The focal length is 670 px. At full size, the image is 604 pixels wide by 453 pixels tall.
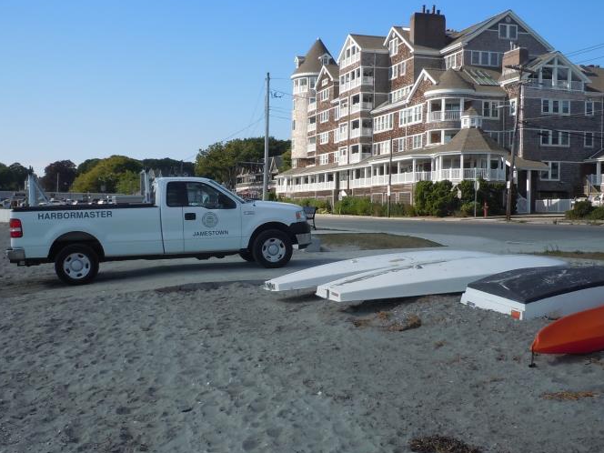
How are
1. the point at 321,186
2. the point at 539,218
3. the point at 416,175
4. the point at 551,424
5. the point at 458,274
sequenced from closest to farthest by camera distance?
the point at 551,424 < the point at 458,274 < the point at 539,218 < the point at 416,175 < the point at 321,186

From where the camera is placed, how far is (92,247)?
1281 centimetres

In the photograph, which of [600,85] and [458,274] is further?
[600,85]

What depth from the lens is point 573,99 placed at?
57.8 meters

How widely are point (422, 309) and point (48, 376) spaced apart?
4309mm

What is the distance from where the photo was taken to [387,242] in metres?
20.3

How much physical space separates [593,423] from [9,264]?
18230mm

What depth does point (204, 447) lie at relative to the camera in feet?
15.7

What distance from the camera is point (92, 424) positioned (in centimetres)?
533

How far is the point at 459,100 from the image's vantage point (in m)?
56.2

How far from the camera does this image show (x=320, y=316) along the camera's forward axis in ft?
28.3

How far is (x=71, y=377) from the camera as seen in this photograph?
6635 millimetres

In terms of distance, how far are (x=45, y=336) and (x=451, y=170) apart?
4718cm

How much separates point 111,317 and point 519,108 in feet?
140

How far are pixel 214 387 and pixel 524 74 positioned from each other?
54667 millimetres

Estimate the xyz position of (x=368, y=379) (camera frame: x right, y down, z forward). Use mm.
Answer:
(603, 1389, 6131)

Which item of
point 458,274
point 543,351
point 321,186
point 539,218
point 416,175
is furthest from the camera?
point 321,186

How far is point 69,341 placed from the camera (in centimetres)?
807

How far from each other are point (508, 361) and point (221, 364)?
276 cm

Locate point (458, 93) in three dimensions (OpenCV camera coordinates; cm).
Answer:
(1284, -1093, 5549)

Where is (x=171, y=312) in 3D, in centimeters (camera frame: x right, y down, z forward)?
(-186, 123, 951)

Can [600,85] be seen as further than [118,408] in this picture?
Yes
